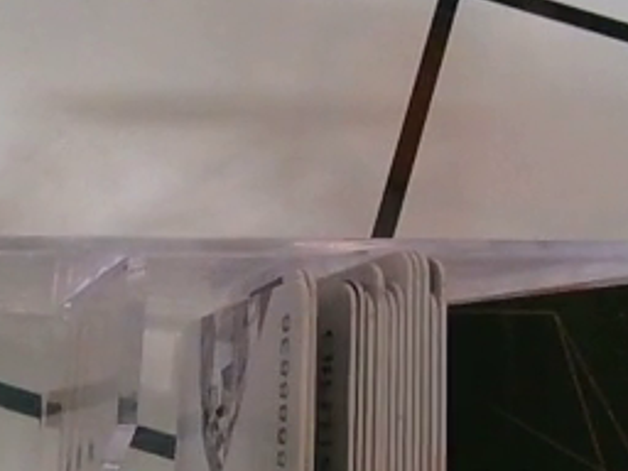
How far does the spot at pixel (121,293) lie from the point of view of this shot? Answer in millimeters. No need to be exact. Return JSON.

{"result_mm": 169}

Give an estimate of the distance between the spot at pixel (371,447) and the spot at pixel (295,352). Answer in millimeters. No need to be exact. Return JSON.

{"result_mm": 13}

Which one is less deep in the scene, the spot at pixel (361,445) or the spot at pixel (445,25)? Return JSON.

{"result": "spot at pixel (361,445)"}

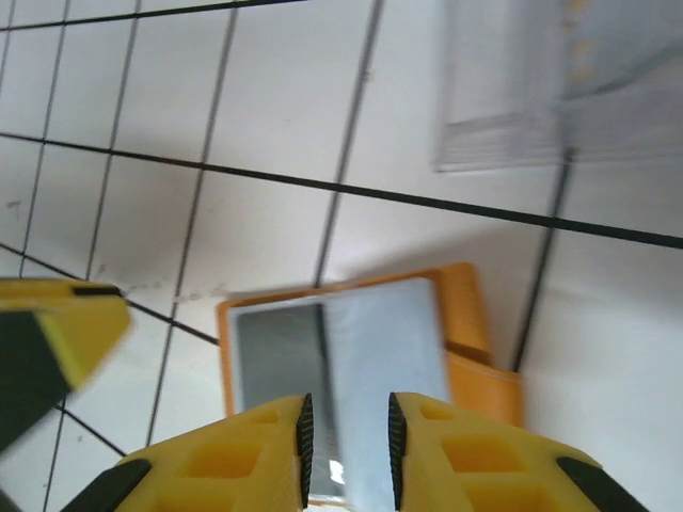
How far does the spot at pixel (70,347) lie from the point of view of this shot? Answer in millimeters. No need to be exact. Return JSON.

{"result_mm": 160}

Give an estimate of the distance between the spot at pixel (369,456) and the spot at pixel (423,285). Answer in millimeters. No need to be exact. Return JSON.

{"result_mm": 80}

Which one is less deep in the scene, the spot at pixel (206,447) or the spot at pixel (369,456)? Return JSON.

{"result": "spot at pixel (206,447)"}

